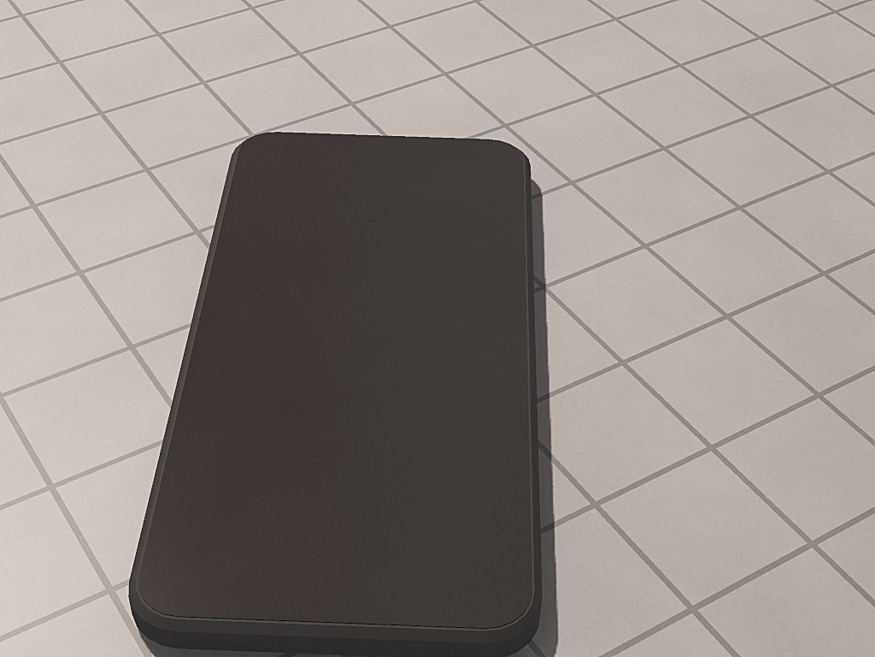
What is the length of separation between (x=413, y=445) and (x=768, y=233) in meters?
0.12

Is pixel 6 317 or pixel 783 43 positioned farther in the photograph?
pixel 783 43

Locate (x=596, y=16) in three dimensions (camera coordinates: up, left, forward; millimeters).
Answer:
(92, -47, 428)

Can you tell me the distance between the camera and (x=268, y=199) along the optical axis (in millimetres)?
344

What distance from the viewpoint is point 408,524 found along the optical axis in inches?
10.63

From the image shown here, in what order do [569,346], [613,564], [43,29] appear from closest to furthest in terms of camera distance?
[613,564] < [569,346] < [43,29]

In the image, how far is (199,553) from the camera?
26.4 centimetres

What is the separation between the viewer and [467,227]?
33.8cm

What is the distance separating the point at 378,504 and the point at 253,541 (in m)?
0.03

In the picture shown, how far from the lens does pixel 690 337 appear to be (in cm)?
32.3

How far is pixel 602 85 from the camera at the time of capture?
400mm

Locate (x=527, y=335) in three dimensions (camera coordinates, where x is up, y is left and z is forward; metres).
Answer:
(-0.002, -0.019, 0.310)

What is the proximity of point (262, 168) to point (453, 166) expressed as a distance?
0.05 meters

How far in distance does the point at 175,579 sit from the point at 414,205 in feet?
0.39

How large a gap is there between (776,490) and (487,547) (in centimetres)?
6.3

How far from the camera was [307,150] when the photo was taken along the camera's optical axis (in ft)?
1.18

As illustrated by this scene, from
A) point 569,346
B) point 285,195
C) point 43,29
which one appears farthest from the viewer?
point 43,29

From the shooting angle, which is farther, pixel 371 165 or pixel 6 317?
pixel 371 165

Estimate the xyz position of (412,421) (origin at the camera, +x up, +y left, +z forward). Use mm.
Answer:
(-19, 5, 290)

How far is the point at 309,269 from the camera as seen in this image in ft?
1.07

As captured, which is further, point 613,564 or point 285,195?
point 285,195

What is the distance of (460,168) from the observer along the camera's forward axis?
35.5 cm

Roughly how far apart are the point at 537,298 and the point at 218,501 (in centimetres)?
9.5
